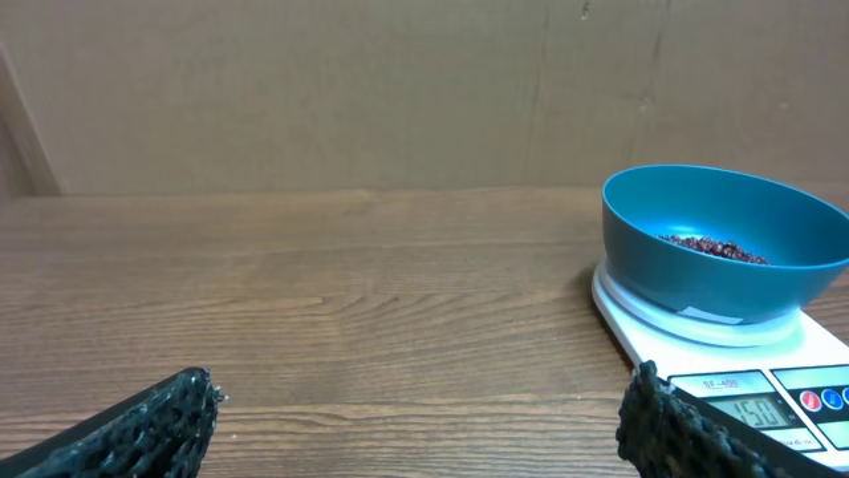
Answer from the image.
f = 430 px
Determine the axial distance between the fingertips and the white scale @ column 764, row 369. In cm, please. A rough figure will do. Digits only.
15
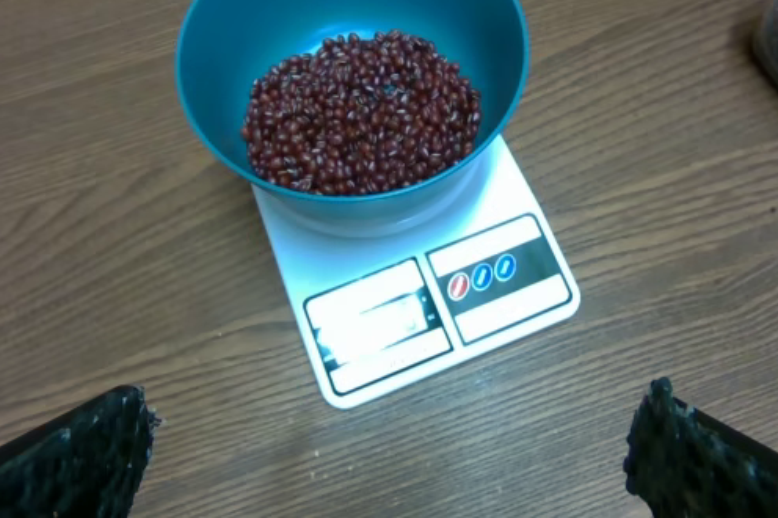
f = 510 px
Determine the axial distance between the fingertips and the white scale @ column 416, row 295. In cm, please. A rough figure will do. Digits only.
17
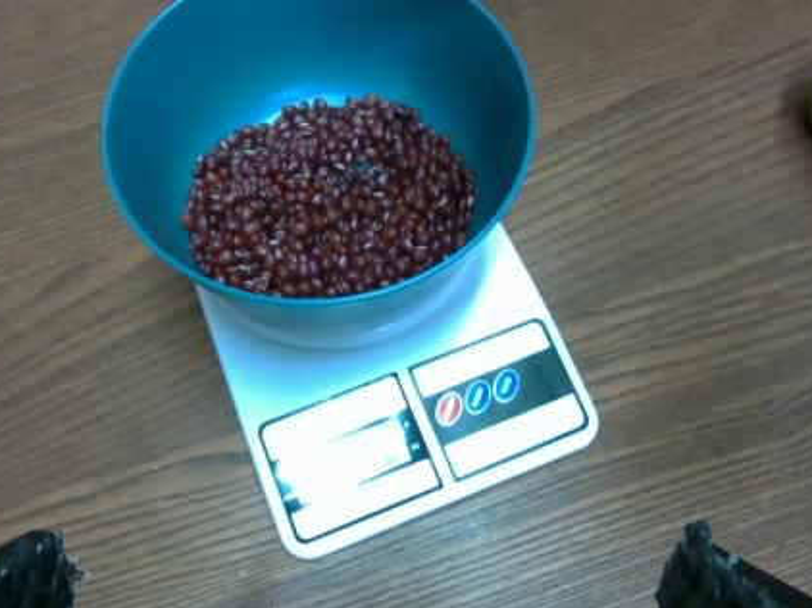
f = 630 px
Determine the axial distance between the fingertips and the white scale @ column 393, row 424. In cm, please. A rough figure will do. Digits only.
17
